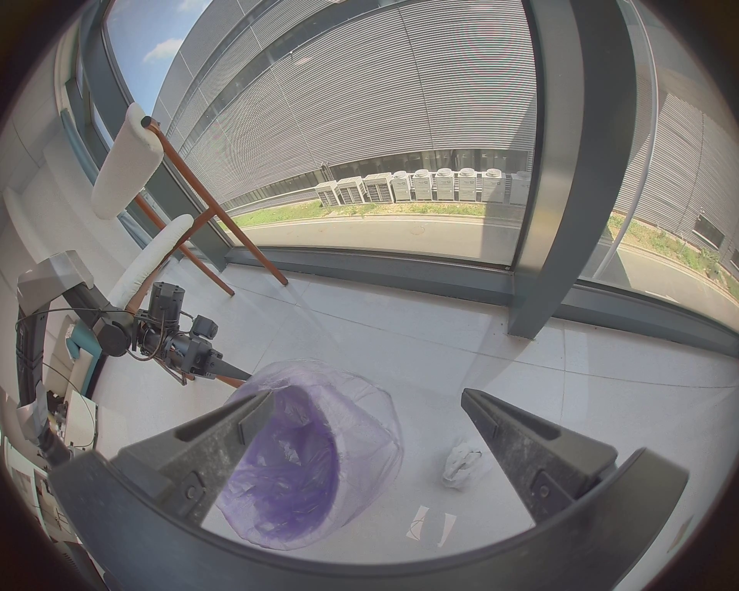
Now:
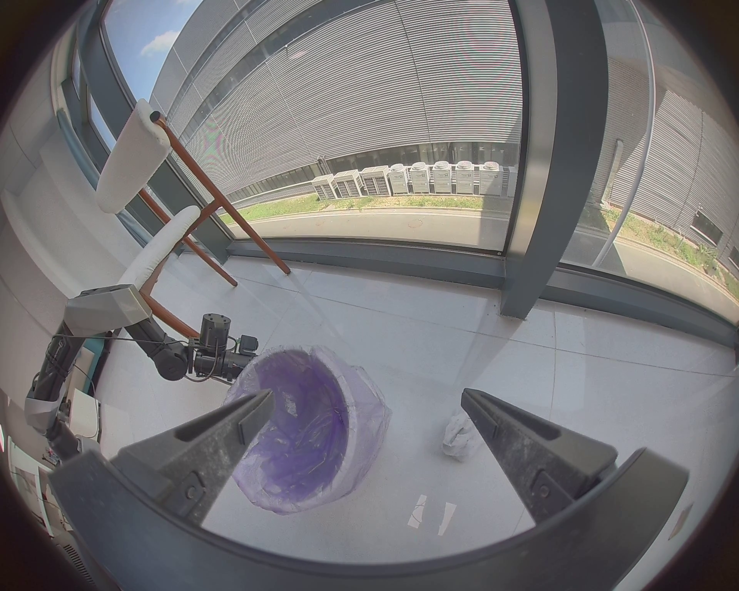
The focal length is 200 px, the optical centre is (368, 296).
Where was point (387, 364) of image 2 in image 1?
[385, 386]
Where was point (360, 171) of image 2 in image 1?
[364, 178]
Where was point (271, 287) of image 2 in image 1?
[269, 297]
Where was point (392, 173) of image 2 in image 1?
[395, 180]
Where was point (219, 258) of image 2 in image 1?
[217, 265]
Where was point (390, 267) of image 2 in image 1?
[391, 281]
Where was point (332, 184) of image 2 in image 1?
[336, 190]
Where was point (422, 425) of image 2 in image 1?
[421, 452]
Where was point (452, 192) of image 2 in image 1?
[454, 199]
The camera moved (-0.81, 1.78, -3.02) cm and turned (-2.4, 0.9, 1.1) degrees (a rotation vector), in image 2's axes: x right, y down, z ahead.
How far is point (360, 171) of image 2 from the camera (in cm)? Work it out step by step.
In image 1: (364, 178)
Lens distortion: too large to triangulate
Depth ~ 46.4 cm
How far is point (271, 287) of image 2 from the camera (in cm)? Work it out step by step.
In image 1: (269, 297)
Lens distortion: small
With the camera's turn undone = (269, 297) rotated by (2.4, -0.9, -1.1) degrees = (265, 291)
Parallax in x = 265 - 271 = -6 px, too small to triangulate
Depth ~ 76.9 cm
